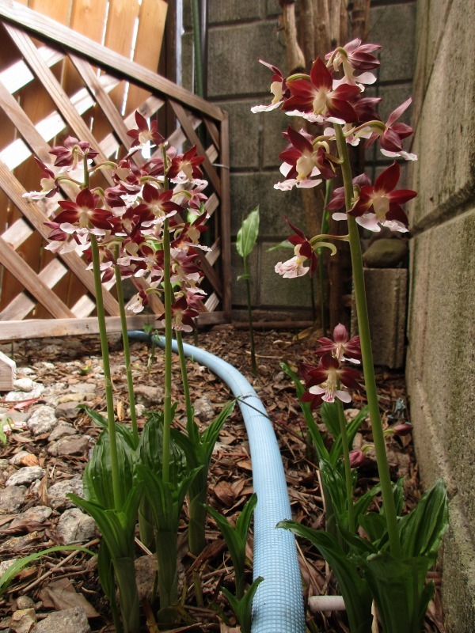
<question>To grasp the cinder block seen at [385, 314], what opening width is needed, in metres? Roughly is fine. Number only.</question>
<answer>0.10</answer>
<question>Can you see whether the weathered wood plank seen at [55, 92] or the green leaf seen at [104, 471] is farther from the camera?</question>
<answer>weathered wood plank</answer>
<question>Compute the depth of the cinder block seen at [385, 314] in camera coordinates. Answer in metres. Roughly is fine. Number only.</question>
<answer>1.09</answer>
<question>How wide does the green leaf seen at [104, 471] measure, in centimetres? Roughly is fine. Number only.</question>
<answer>5</answer>
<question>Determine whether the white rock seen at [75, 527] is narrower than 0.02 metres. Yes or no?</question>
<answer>No.</answer>
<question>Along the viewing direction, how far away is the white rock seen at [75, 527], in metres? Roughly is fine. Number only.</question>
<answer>0.68</answer>
